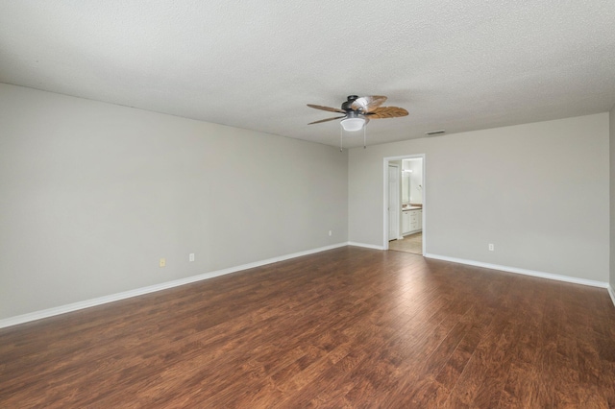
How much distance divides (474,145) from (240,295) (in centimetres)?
480

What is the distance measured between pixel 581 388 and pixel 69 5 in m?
4.15

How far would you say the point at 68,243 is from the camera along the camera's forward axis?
3061mm

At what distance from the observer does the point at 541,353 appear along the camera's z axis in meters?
2.21

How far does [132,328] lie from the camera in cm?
267

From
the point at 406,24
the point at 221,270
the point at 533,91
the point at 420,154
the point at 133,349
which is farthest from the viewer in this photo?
the point at 420,154

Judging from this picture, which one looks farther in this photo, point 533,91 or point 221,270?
point 221,270

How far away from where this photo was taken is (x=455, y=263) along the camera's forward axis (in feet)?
16.6

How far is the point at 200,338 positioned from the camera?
249 cm

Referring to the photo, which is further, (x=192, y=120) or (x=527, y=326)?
(x=192, y=120)

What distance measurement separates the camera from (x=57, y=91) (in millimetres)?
2945

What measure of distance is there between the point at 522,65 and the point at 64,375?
4.49 metres

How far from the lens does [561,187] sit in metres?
4.06

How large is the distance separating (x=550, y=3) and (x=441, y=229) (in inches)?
171

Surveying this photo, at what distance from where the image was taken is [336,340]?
2.43m

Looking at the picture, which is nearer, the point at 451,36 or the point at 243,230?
the point at 451,36

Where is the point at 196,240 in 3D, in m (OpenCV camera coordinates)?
(-1.74, 0.56, 4.12)

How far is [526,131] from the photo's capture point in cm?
433

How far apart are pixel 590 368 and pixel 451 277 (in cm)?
217

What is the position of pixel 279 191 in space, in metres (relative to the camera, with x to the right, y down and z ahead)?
(-0.57, -0.26, 5.28)

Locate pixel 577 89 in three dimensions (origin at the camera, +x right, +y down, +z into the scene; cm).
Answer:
(292, -124, 286)

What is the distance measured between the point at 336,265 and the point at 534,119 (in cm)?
394

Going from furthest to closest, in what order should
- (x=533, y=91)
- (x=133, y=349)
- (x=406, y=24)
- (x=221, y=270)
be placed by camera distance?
(x=221, y=270), (x=533, y=91), (x=133, y=349), (x=406, y=24)
